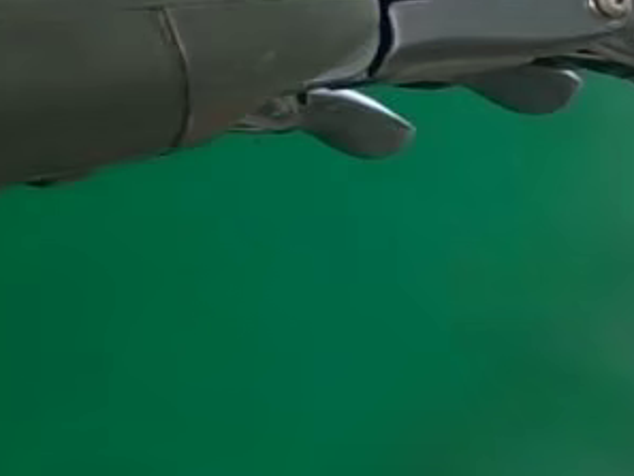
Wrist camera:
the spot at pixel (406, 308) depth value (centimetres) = 32.4
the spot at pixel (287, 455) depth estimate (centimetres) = 30.4
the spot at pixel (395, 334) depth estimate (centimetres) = 32.2
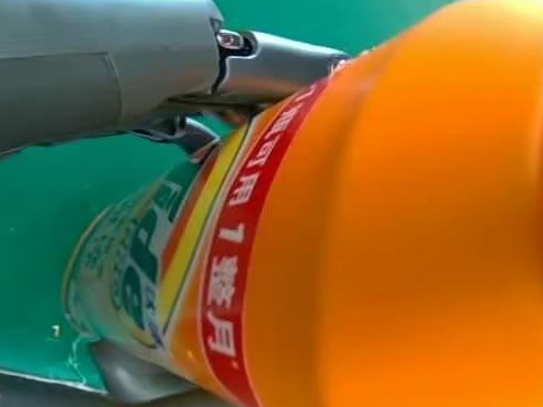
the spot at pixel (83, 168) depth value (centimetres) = 25.8
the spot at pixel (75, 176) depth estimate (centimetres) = 25.5
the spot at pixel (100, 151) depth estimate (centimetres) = 26.4
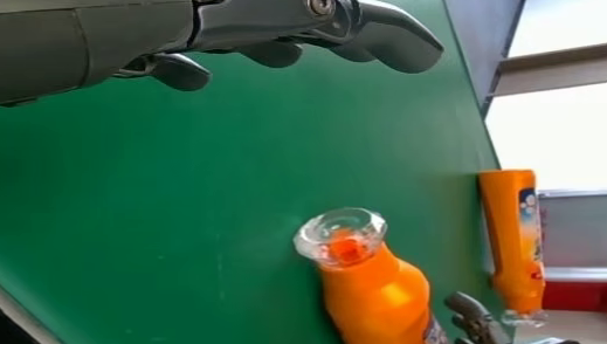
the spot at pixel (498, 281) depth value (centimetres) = 58.0
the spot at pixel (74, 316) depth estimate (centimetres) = 20.1
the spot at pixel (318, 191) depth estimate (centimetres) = 35.1
